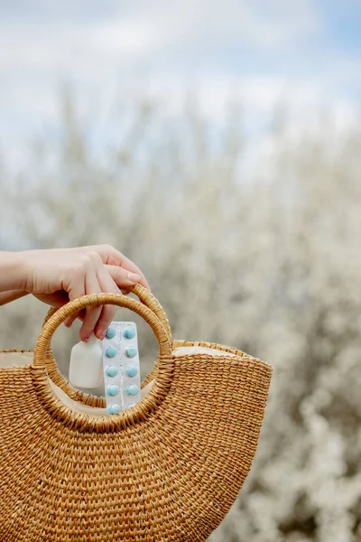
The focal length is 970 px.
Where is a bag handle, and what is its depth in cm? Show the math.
Location: (125, 415)
Edges: (32, 369), (171, 357)
Apparent span = √((171 − 32)² + (369 − 357)²) = 140 px
Physical span ≈ 14.2 cm
Distance from the camera = focal length × physical span ÷ apparent span = 970 × 14.2 ÷ 140 = 98.4 cm
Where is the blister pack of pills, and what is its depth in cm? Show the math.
Location: (121, 367)
Edges: (121, 322), (121, 410)
Apparent span = 410 − 322 = 88 px
Physical span ≈ 9.7 cm
Distance from the camera = focal length × physical span ÷ apparent span = 970 × 9.7 ÷ 88 = 106.9 cm
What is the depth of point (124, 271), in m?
1.107
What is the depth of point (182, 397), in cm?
101.8
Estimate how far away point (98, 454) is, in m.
0.981
